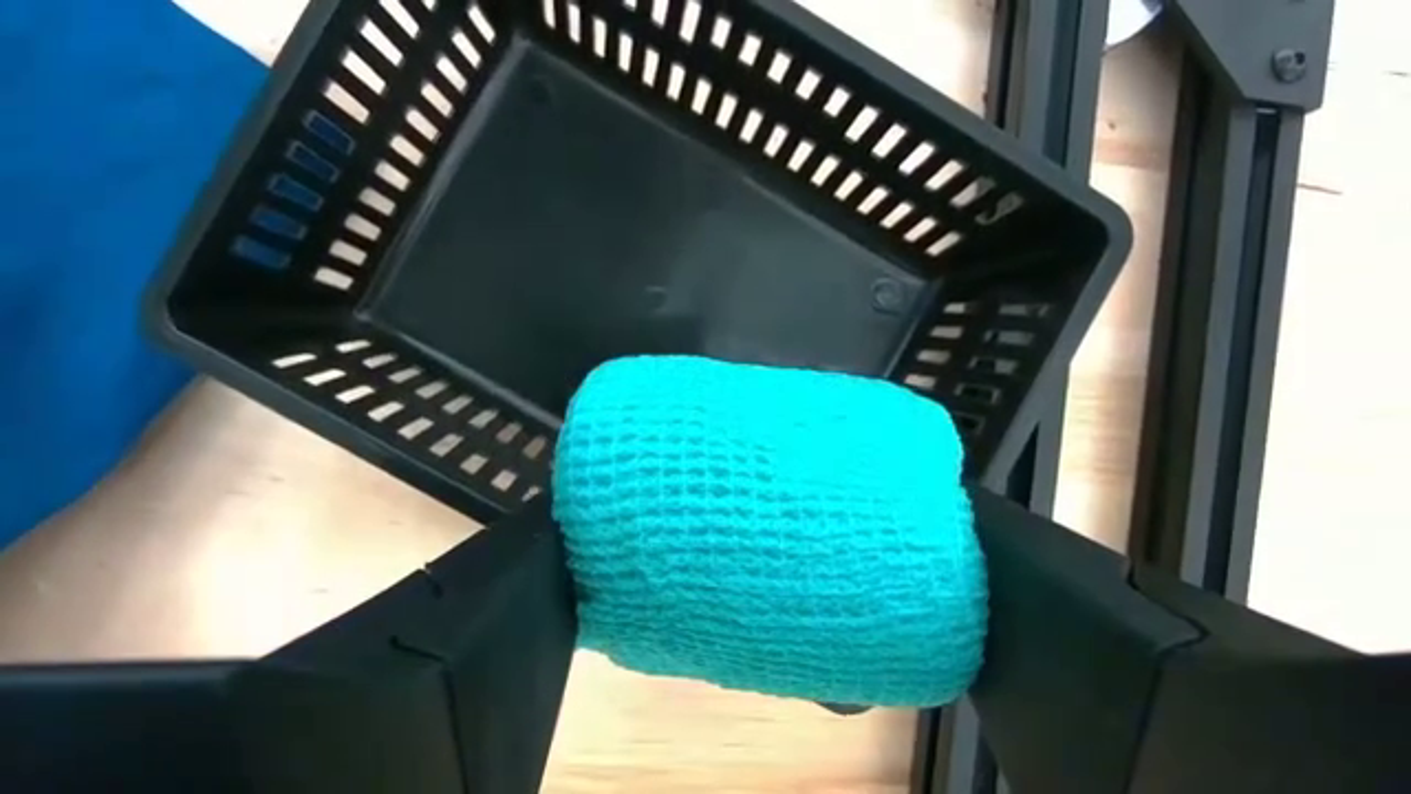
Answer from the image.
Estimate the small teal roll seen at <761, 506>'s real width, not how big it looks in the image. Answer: 5 centimetres
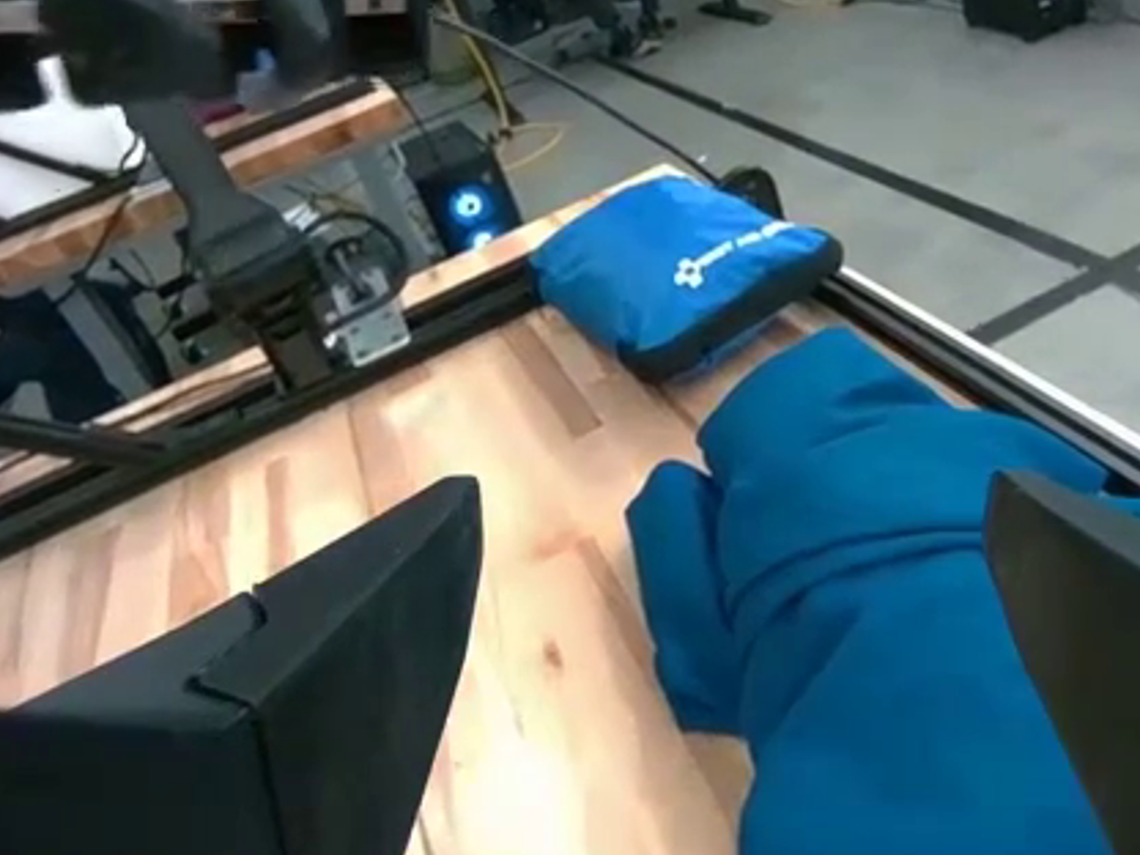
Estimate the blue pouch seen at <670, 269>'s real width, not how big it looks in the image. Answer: 15 centimetres
